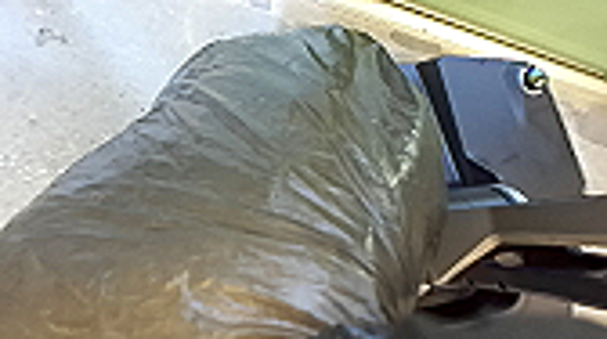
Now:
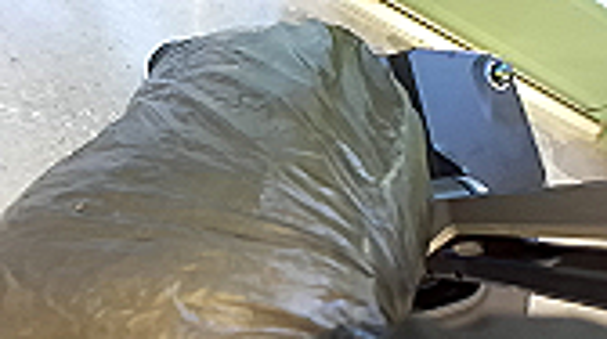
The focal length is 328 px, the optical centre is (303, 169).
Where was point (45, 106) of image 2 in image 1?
[69, 162]
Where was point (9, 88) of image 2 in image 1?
[33, 150]
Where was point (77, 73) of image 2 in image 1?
[95, 125]
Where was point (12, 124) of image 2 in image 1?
[42, 185]
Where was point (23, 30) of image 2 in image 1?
[37, 91]
